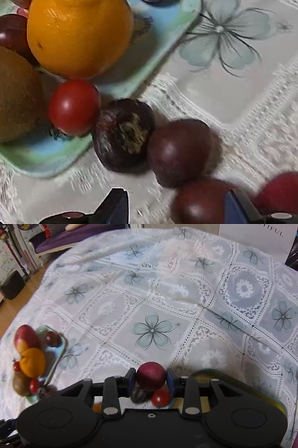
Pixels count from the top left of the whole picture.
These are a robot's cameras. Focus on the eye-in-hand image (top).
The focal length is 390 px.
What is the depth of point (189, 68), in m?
0.266
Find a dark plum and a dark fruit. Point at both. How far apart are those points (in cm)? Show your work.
Dark plum: pixel (201, 211), depth ≈ 19.3 cm
Dark fruit: pixel (123, 135), depth ≈ 21.7 cm
Gap in the image plane ≈ 5.6 cm
Depth gap = 21.7 − 19.3 = 2.4 cm
Distance = √(gap in the image plane² + depth gap²) = √(5.6² + 2.4²) = 6.1 cm
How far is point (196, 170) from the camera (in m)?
0.212
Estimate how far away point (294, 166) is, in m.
0.231
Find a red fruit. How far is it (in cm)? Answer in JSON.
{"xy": [292, 198], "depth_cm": 19.3}
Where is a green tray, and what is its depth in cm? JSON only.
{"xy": [175, 18], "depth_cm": 28.8}
